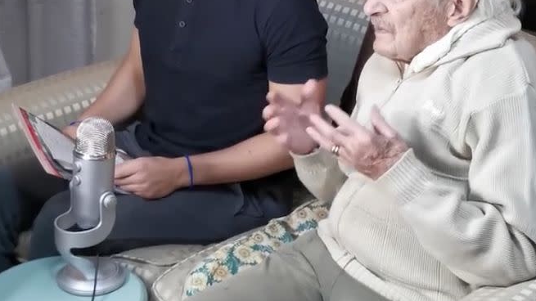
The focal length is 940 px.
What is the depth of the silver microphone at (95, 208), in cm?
159.0
